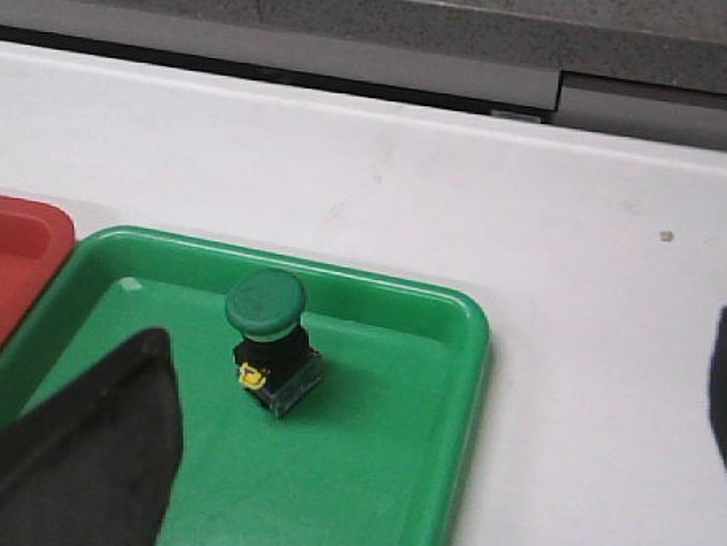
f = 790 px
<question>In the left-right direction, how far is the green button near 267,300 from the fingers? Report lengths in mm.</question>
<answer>85 mm left</answer>
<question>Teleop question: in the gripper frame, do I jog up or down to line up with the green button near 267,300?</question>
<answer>down</answer>
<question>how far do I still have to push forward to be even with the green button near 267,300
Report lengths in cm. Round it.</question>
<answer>approx. 24 cm</answer>
